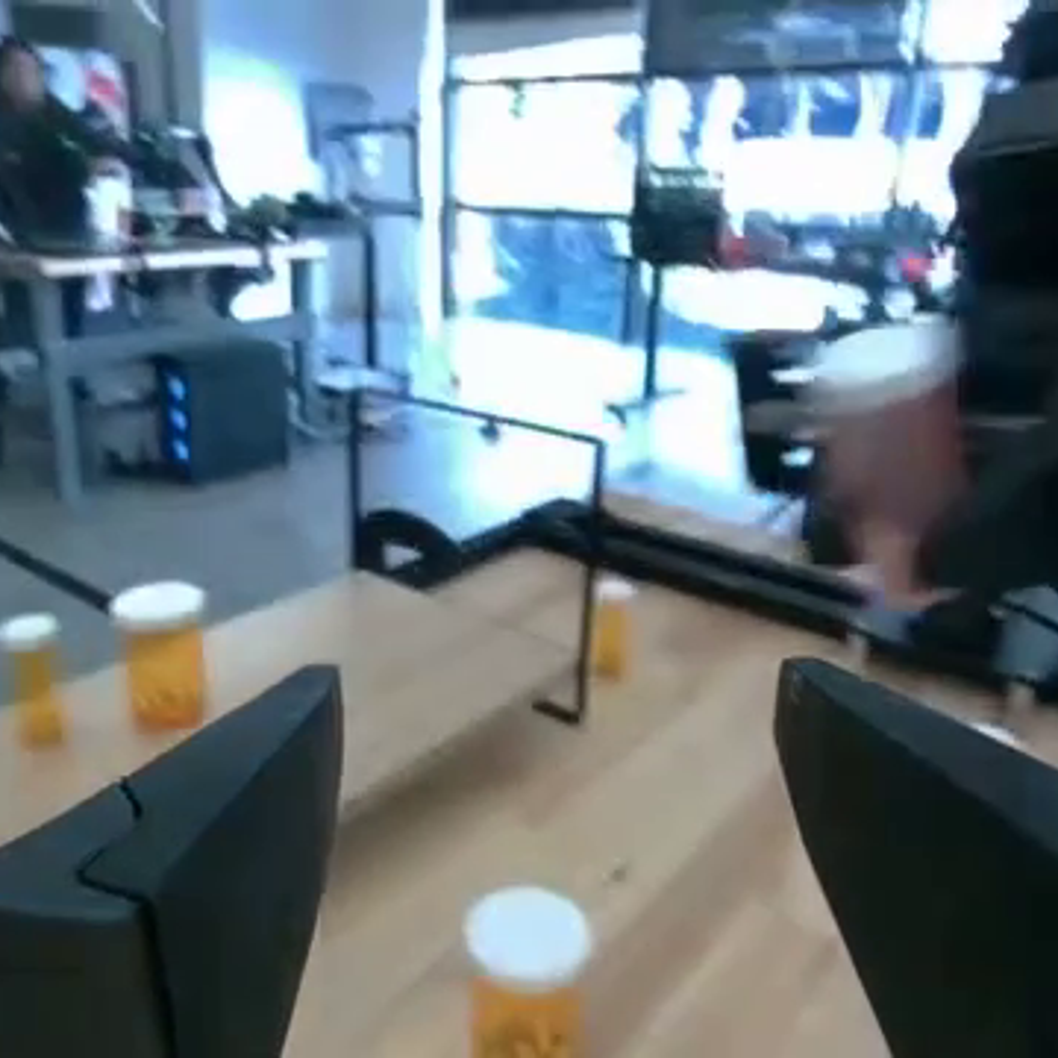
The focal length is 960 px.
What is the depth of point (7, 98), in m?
3.536
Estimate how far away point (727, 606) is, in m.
0.757
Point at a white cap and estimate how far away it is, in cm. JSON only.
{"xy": [530, 930], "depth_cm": 34.1}
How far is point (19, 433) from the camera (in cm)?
400.0
